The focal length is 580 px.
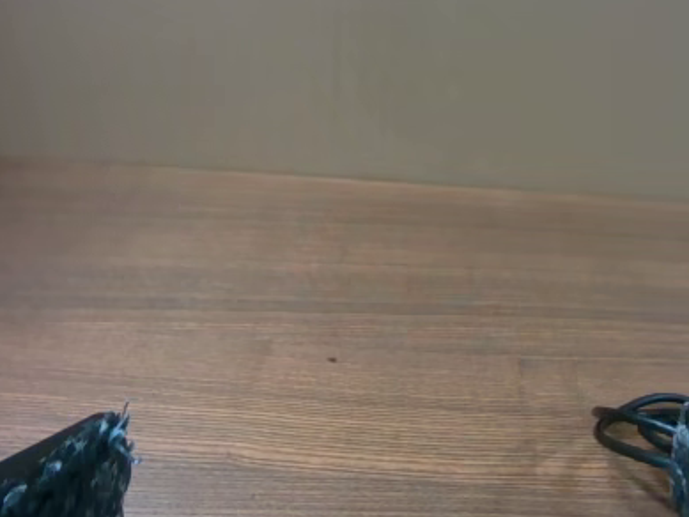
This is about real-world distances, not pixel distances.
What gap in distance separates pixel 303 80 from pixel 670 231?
0.400m

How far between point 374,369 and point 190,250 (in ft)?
0.686

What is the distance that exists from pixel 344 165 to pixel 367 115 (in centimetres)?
6.1

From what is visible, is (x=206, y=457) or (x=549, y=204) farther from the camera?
(x=549, y=204)

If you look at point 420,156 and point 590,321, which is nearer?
point 590,321

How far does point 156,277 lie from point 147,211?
11.9 cm

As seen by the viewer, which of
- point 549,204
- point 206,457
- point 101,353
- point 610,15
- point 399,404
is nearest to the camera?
point 206,457

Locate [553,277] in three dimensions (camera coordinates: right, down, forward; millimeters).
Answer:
(175, 16, 465)

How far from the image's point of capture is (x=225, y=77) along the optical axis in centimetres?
59.7

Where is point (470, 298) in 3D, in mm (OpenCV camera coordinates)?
(98, 31, 438)

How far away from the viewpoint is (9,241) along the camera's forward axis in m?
0.503

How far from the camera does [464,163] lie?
60.9cm

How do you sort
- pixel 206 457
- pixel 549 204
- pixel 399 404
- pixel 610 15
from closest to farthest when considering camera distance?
pixel 206 457
pixel 399 404
pixel 610 15
pixel 549 204

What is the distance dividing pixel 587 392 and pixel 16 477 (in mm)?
339

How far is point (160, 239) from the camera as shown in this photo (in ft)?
1.672

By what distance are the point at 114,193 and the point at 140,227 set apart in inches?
3.35

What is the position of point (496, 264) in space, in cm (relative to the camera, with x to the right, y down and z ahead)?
(13.0, 0.5, 48.1)

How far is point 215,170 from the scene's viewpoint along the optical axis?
2.117ft

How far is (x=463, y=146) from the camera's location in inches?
23.58

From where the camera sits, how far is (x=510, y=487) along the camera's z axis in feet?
0.950

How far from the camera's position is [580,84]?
550mm

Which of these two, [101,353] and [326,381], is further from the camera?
[101,353]

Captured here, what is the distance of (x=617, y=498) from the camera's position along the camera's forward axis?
281 mm
